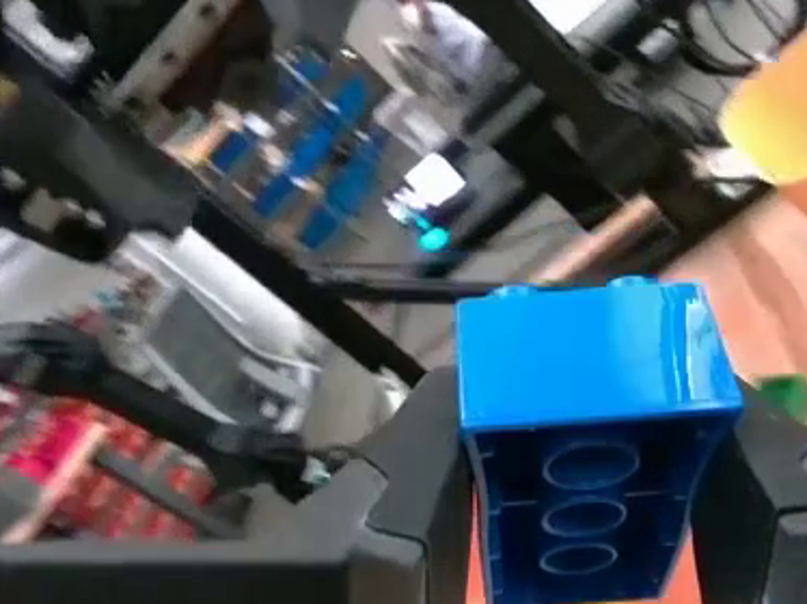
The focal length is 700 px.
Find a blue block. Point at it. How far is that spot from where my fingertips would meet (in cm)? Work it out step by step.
Where the fingertips would meet: pixel (545, 401), depth ~ 10.9 cm
Blue block: pixel (600, 389), depth ~ 7.7 cm
Ahead = object depth - fingertip depth = 7.7 - 10.9 = -3.2 cm
Right of the fingertips ~ 0.3 cm
Down from the fingertips ~ -0.7 cm
Total distance = sqrt(ahead**2 + right**2 + down**2) = sqrt((-3.2)**2 + 0.3**2 + (-0.7)**2) = 3.3 cm
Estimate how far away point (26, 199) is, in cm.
22.9
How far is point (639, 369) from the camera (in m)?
0.08
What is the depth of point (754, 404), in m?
0.09
